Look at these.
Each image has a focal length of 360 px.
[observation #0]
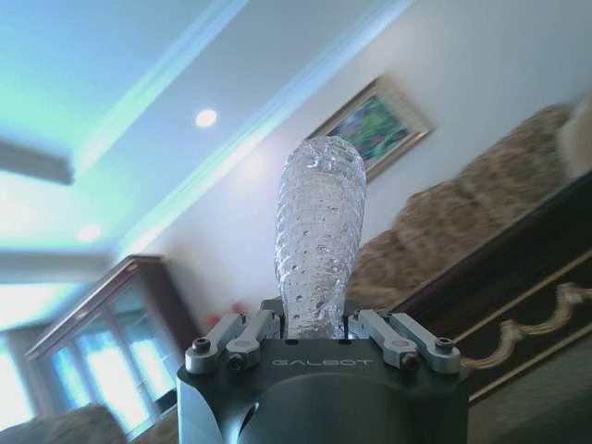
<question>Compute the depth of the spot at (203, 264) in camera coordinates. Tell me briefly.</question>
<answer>I'd say 2.84 metres.</answer>
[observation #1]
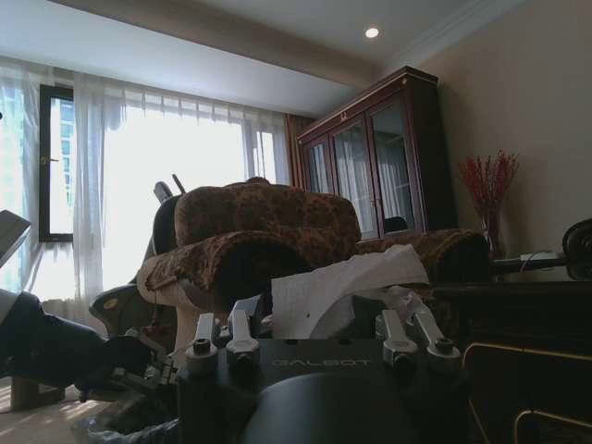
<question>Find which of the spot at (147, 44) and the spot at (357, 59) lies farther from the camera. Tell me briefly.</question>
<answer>The spot at (357, 59), it's more distant.</answer>
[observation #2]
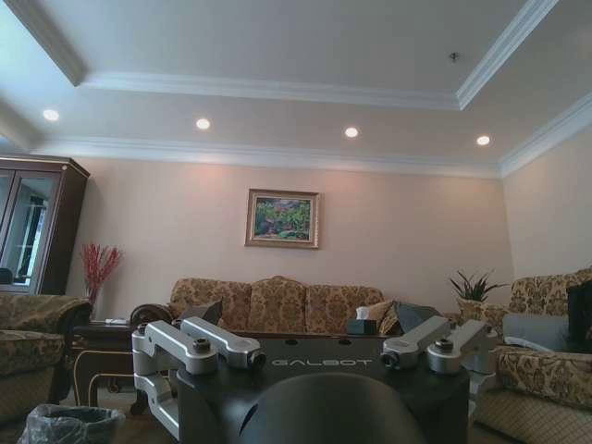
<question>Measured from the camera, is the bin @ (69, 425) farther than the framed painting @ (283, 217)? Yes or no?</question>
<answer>No</answer>
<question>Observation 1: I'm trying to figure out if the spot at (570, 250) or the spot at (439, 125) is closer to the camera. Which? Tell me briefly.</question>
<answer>The spot at (570, 250) is closer to the camera.</answer>
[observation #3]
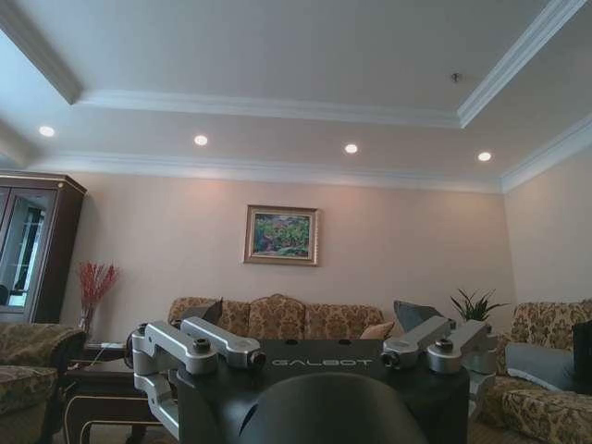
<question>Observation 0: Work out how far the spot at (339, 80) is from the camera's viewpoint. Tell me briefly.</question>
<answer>Its depth is about 2.51 metres.</answer>
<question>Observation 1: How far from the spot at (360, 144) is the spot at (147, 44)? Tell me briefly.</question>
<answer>The distance is about 1.93 metres.</answer>
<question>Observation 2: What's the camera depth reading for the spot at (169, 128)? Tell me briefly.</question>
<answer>It's about 3.84 metres away.</answer>
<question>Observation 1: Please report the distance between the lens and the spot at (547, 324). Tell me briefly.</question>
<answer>I'd say 0.52 metres.</answer>
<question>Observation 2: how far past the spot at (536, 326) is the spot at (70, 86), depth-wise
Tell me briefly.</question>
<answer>1.14 metres farther.</answer>
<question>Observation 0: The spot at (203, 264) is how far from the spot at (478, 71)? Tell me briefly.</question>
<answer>It's about 2.31 metres.</answer>
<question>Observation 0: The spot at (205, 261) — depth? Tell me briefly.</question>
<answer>2.83 metres.</answer>
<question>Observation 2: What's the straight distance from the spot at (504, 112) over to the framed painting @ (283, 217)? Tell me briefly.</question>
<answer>Approximately 2.39 metres.</answer>
